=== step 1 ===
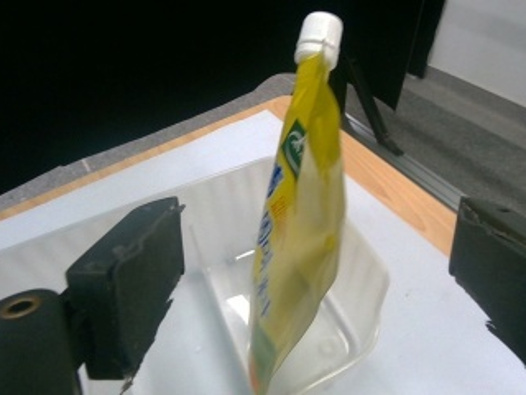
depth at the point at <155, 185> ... 0.40 metres
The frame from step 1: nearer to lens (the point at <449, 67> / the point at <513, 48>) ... The point at <513, 48>
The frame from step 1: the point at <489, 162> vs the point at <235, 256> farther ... The point at <489, 162>
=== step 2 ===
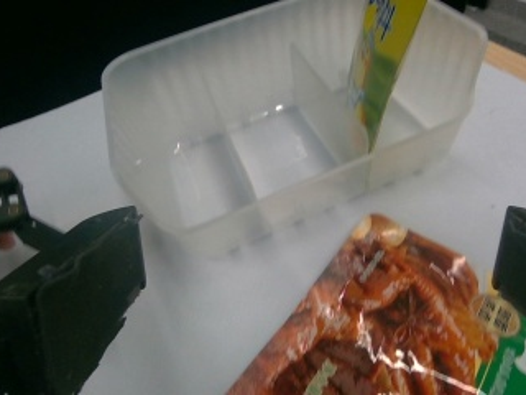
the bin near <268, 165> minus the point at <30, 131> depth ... -0.10 metres
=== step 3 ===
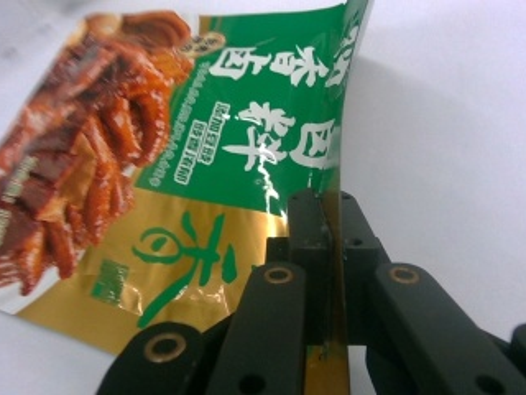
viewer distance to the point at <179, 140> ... 0.16 metres
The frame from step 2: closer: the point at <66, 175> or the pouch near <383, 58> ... The pouch near <383, 58>
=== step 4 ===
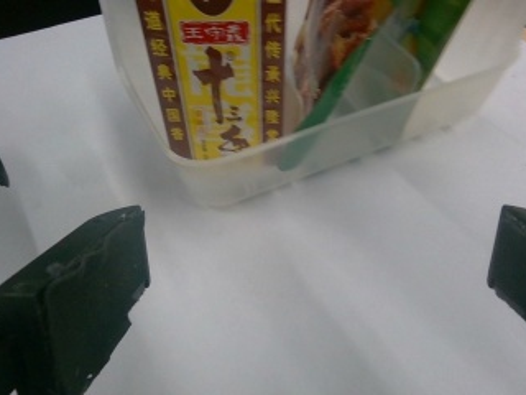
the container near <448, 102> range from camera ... 0.21 metres
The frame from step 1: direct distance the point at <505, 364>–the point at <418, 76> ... 1.74 metres
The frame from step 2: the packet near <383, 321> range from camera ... 0.19 metres
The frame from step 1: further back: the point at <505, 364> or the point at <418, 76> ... The point at <418, 76>
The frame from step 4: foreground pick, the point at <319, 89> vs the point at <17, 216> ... The point at <319, 89>
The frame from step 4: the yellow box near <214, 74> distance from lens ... 0.16 metres
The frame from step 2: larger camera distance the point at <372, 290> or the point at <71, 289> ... The point at <372, 290>
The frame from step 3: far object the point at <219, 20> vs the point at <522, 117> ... The point at <219, 20>
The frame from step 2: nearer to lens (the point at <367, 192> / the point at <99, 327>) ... The point at <99, 327>
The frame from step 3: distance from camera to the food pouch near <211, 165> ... 0.15 metres
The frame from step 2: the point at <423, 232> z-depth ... 0.23 metres
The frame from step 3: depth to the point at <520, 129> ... 0.14 metres
